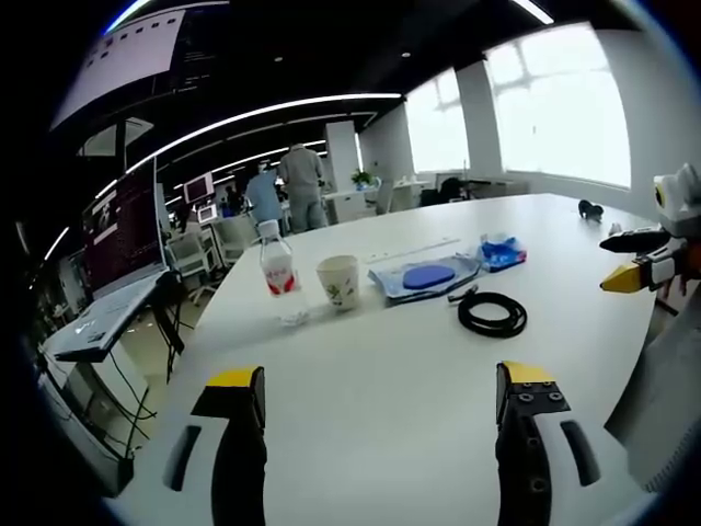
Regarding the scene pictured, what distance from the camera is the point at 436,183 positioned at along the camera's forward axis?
292.7cm

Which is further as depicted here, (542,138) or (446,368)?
(542,138)

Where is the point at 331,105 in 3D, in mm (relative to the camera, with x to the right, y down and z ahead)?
(-961, -3698, 4199)

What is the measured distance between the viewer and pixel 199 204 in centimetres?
265.1

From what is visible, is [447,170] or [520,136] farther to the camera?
[447,170]

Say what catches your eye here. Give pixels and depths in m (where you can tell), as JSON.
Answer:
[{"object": "clear water bottle", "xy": [277, 263]}, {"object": "blue packet", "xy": [503, 252], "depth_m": 0.490}, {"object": "stand", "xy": [168, 289]}, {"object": "crumpled clear wrap", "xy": [294, 317]}, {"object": "clear sleeve", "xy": [391, 284]}, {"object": "white table", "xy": [362, 362], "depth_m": 0.280}]

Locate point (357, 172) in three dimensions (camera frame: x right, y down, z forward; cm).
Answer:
(-28.1, -167.4, 373.0)

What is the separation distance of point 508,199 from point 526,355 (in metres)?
1.328

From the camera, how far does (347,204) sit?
3.221 meters

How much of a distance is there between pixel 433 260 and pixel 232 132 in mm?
5541

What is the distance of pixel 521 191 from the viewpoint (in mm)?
2176

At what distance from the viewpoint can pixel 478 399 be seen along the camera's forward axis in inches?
7.74

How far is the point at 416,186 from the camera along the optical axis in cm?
330.8

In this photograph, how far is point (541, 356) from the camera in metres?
0.220

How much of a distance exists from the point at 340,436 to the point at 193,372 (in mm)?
279

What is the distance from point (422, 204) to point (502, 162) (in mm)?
1243

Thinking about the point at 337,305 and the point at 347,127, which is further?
the point at 347,127

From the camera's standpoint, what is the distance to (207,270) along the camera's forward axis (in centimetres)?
222.6
